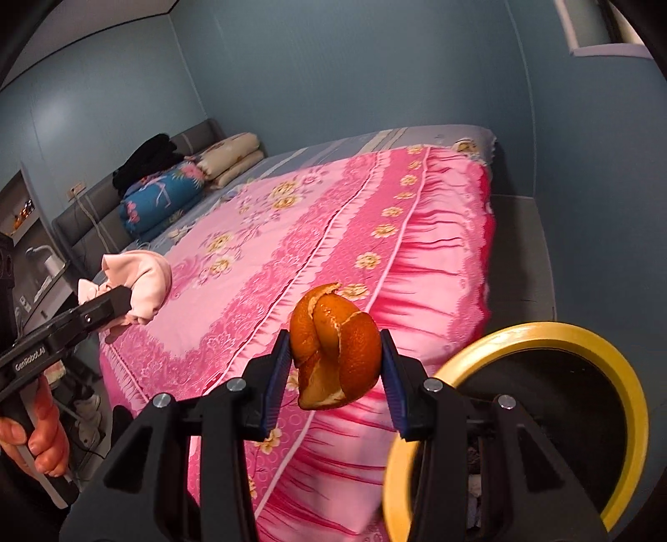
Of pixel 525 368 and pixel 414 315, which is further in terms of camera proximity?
pixel 414 315

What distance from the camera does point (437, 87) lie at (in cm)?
111.1

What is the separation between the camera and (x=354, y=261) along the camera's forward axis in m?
0.50

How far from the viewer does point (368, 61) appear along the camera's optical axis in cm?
117.8

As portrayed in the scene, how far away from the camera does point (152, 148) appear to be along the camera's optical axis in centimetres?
127.8

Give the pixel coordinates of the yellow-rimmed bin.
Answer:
[584,334]

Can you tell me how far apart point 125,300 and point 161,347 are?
47.4 cm

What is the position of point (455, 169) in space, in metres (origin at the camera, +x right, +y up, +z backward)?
(0.333, 0.279, -0.613)

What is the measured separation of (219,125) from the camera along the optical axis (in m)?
2.09

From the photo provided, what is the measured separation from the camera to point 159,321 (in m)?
0.57

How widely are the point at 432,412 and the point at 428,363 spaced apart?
245 mm

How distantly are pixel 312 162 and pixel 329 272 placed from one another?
1.01m

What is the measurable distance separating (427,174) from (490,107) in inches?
38.00

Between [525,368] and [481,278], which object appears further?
[481,278]

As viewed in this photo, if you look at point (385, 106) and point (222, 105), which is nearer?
point (385, 106)

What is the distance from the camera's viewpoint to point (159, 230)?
1.39 m

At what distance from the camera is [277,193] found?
99.3cm

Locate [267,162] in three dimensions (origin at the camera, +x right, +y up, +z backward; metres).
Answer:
(-0.537, 0.857, -1.859)
